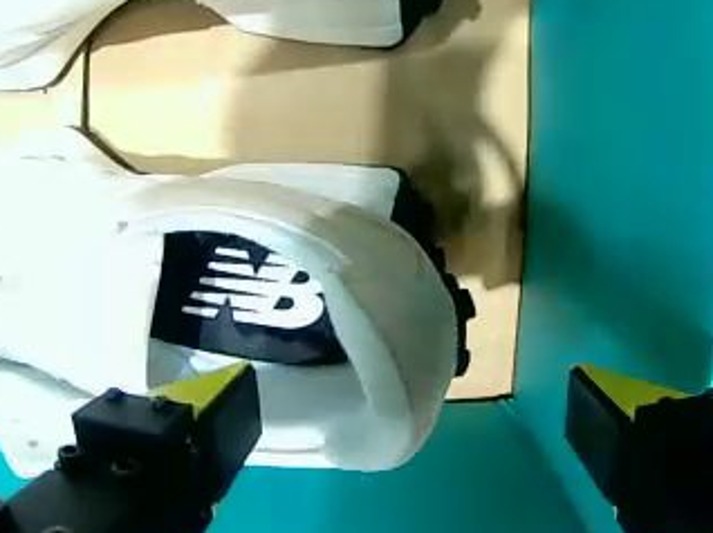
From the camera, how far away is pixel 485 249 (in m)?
0.206

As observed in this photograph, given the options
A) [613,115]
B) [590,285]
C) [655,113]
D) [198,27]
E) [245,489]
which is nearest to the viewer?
[655,113]

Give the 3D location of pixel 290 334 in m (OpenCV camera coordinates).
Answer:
(-0.024, 0.025, 0.171)

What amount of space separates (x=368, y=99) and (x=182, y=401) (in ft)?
0.487

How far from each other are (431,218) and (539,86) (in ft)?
0.241

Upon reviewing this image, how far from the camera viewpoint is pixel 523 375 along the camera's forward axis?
0.674ft

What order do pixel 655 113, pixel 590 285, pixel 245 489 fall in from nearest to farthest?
pixel 655 113 < pixel 590 285 < pixel 245 489

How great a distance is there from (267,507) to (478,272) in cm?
13.4

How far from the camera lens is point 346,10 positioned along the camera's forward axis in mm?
157

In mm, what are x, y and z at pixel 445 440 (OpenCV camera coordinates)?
(36, 77, 196)

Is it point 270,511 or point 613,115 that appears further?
point 270,511

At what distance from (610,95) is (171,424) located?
13.9 centimetres

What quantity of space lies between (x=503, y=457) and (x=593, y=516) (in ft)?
0.182

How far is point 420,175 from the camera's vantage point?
0.199 metres

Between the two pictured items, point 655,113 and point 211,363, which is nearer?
point 655,113

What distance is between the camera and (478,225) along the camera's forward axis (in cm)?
20.3

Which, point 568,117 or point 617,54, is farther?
point 568,117

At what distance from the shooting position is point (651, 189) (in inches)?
4.01

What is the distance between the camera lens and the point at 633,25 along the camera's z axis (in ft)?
0.329

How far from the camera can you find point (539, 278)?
0.188 m

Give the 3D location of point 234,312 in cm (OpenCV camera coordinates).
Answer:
(-4.6, 1.8, 17.3)

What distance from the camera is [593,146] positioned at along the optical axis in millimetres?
134

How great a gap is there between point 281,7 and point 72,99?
0.402ft
